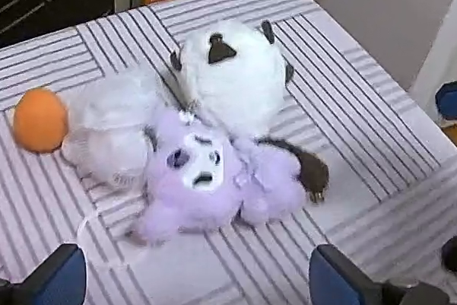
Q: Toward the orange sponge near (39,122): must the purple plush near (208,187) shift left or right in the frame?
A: left
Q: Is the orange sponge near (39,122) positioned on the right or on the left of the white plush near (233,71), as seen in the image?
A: left
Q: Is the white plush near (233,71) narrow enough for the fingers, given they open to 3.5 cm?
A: no
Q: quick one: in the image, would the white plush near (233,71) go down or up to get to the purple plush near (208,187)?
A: down
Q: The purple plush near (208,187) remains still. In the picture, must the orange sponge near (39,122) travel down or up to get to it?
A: down
